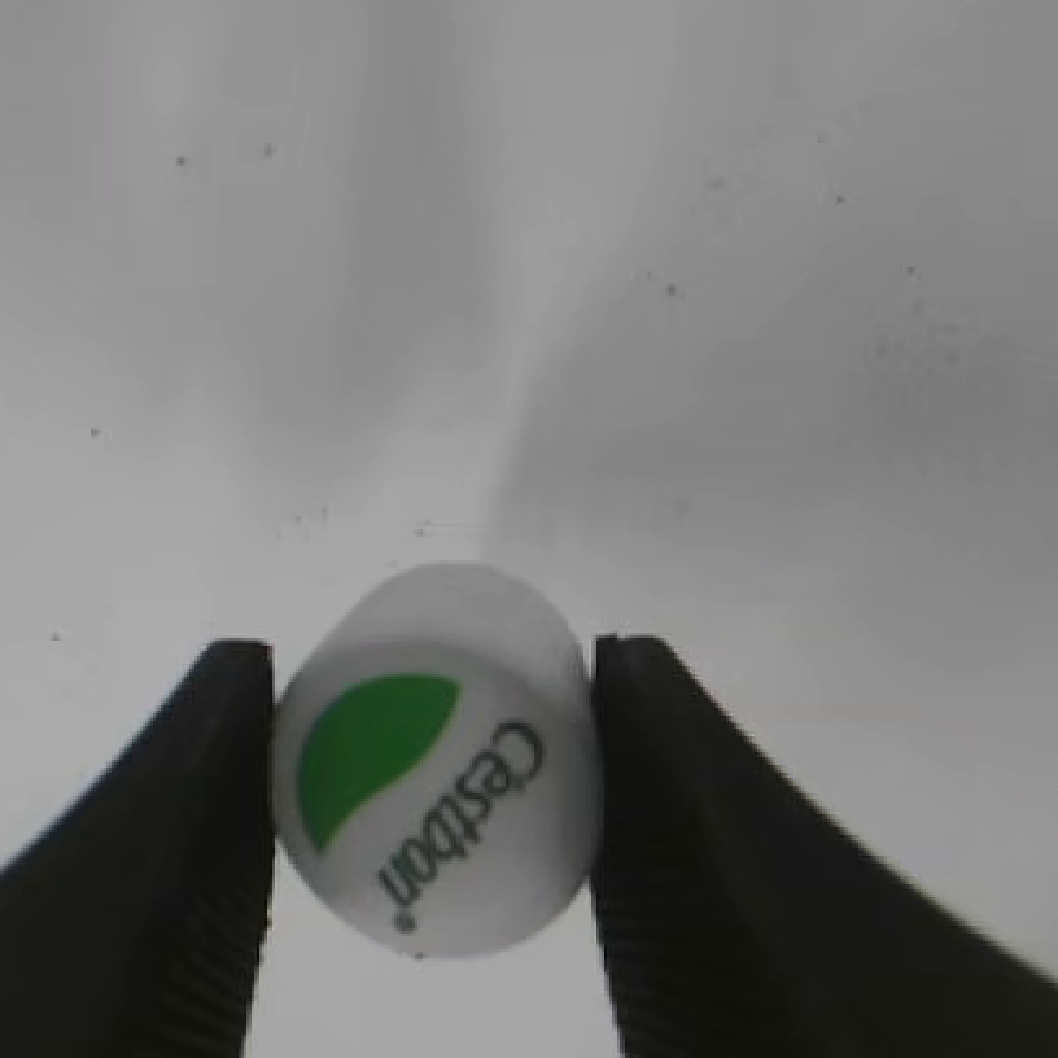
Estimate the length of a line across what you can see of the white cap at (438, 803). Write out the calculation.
Real span ~ 3.6 cm
Endpoints: (438, 566), (438, 958)
Span in the image = 958 - 566 = 392 px
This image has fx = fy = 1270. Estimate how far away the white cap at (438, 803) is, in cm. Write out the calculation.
Depth = focal length * real span / span in the image = 1270 * 3.6 / 392 = 11.7 cm
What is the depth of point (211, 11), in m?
0.131
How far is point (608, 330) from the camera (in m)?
0.142
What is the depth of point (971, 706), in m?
0.157
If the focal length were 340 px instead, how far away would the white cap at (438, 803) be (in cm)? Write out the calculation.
Depth = focal length * real span / span in the image = 340 * 3.6 / 392 = 3.1 cm
